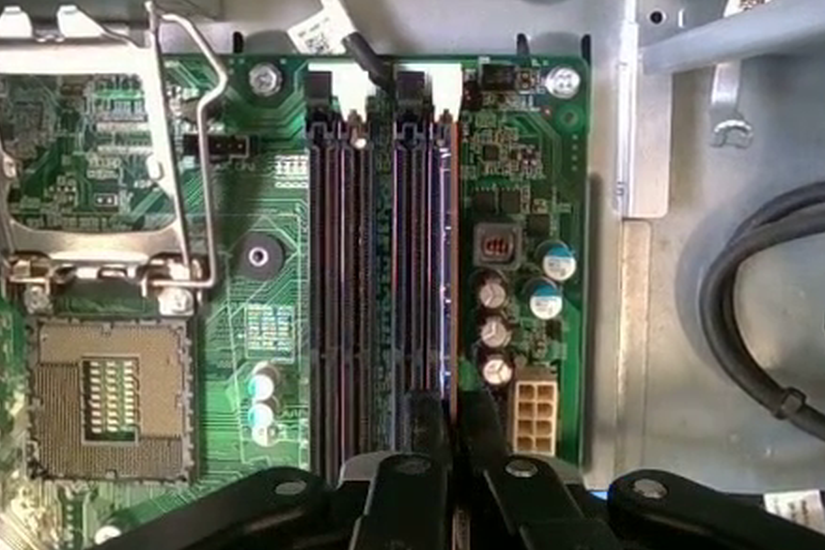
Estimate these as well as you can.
How about the open CPU socket, does it exceed 0.076 m across? True or false? False
What is the distance between the camera and the motherboard (meters)? 0.185
Looking at this photo, what's the depth of the open CPU socket (meters)? 0.187
